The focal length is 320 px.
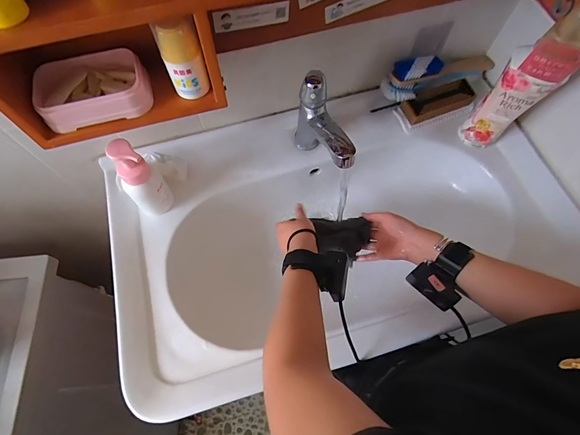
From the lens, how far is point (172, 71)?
392 millimetres

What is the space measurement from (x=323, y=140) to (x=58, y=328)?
2.001ft

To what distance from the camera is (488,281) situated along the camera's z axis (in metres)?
0.424

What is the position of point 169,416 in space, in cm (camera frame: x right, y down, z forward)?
(-17.4, 28.6, 43.6)

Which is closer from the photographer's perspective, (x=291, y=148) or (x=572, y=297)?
(x=572, y=297)

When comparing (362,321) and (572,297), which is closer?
(572,297)

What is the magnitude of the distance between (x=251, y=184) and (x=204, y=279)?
7.88 inches

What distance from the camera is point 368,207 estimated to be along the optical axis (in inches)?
27.61

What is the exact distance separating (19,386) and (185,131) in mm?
515

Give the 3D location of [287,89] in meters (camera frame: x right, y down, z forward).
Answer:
(-0.007, -0.233, 0.594)

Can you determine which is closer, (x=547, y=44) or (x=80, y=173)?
(x=547, y=44)

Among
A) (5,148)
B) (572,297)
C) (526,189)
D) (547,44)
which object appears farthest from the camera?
(526,189)

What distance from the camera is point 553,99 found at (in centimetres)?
53.7

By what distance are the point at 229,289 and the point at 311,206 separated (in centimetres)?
26.1

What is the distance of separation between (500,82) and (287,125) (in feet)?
1.175

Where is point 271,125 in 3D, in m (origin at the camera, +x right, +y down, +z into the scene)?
(-0.038, -0.182, 0.640)

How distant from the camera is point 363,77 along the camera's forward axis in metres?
0.637

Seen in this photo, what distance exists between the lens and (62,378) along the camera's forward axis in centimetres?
58.3

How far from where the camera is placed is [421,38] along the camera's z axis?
1.961ft

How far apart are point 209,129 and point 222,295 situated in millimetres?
320

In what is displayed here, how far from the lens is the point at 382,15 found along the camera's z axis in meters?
0.515

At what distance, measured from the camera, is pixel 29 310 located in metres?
0.549

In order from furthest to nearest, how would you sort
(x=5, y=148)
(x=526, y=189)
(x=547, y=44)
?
(x=526, y=189) → (x=5, y=148) → (x=547, y=44)
